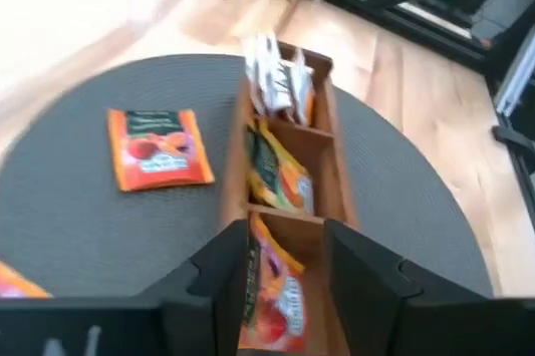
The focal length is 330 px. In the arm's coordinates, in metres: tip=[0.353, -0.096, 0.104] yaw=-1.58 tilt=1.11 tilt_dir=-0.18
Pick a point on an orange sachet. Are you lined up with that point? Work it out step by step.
Orange sachet: at (272, 297)
Going straight down, the gripper lands at: (216, 330)
Offset right in the picture ~ 0.021 m
Offset up in the picture ~ 0.008 m
Picture right, in the arm's axes = (cos(yaw), sin(yaw)) = (cos(-1.58), sin(-1.58)) = (-0.009, -1.000)
Picture up, in the arm's axes = (-sin(yaw), cos(yaw)) = (1.000, -0.009)
Move = offset right * picture right + offset up * picture up = 0.021 * (-0.009, -1.000) + 0.008 * (1.000, -0.009) = (0.008, -0.021) m
Target = tip + move = (0.353, -0.096) + (0.008, -0.021) = (0.361, -0.117) m
Length of the move = sqrt(0.008**2 + (-0.021)**2) = 0.022 m
Lined up (within 0.02 m)? 0.022 >= 0.02, so no
